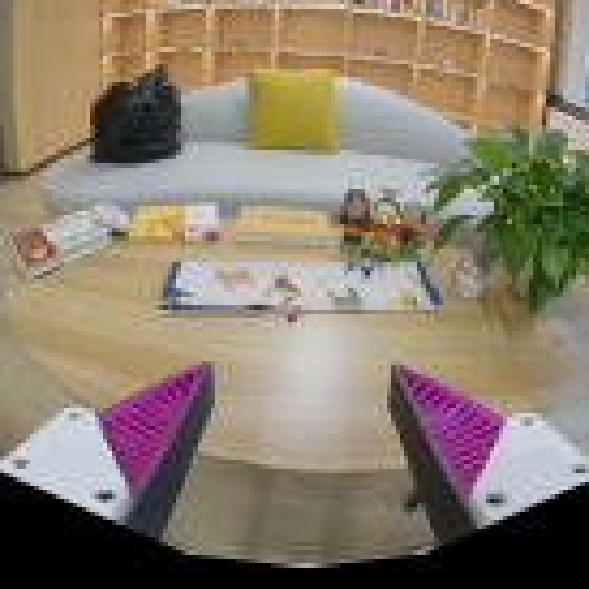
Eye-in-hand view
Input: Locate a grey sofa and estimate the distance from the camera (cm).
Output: x=255, y=156, 144 cm
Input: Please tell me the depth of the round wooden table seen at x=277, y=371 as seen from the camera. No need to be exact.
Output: Around 52 cm.
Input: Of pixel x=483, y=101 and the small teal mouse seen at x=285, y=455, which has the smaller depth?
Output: I don't see any small teal mouse in this image.
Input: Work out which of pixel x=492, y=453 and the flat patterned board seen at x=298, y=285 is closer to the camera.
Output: Going with pixel x=492, y=453.
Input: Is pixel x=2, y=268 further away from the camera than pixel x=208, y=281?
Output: Yes
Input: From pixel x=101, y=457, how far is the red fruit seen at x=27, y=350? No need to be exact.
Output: This image doesn't seem to have a red fruit in it.
